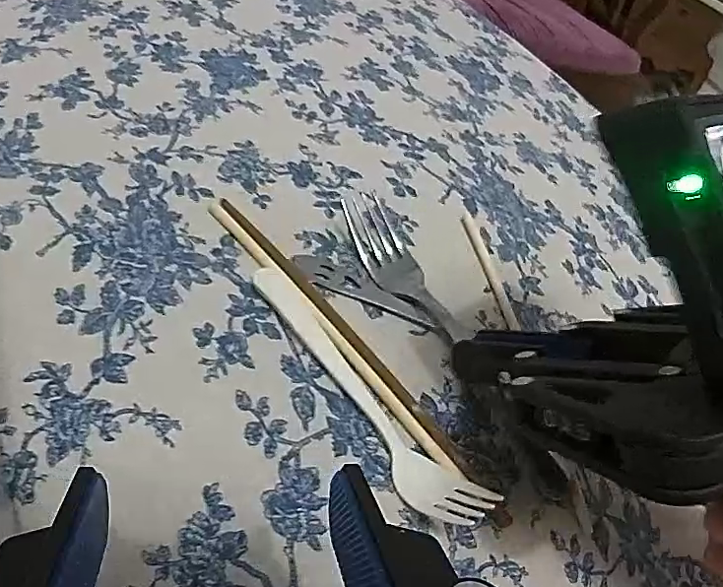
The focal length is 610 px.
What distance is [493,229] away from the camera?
0.366m

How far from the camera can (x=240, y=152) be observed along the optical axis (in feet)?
1.120

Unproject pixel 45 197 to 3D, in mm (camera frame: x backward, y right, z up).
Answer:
(-276, -158, 52)

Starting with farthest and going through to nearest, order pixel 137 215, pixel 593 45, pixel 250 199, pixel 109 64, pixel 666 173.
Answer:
pixel 593 45 → pixel 109 64 → pixel 250 199 → pixel 137 215 → pixel 666 173

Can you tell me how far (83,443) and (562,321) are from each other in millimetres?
254

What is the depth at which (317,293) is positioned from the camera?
0.932ft

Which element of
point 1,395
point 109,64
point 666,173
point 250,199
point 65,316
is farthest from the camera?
point 109,64

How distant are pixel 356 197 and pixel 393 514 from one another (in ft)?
0.609

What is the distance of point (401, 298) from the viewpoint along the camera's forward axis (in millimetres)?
301

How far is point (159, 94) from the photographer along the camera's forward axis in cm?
36.7

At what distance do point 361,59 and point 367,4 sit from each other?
0.149 m

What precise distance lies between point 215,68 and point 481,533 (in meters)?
0.347

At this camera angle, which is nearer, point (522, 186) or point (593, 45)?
point (522, 186)

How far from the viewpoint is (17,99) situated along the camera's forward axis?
0.328m

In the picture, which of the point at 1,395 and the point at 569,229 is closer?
the point at 1,395

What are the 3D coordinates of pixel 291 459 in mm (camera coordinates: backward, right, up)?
(-225, -26, -63)

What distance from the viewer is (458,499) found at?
0.235 m

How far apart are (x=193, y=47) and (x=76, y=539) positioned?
16.24 inches

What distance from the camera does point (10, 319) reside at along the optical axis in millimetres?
225

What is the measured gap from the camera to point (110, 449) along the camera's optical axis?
0.203 metres

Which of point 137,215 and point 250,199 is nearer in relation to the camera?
point 137,215

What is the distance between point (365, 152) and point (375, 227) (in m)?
0.072

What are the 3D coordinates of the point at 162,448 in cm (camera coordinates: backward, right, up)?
(-21.1, -7.3, -5.8)
